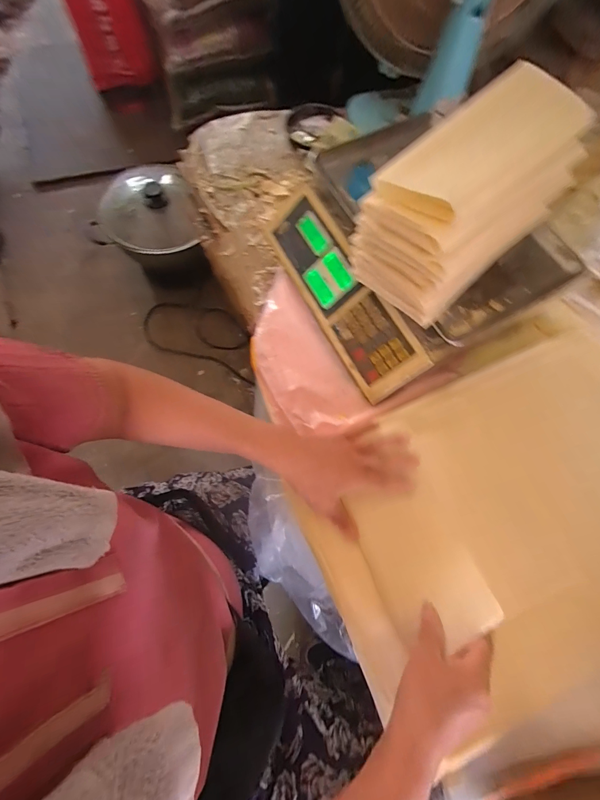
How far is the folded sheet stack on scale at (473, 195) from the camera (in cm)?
37.9
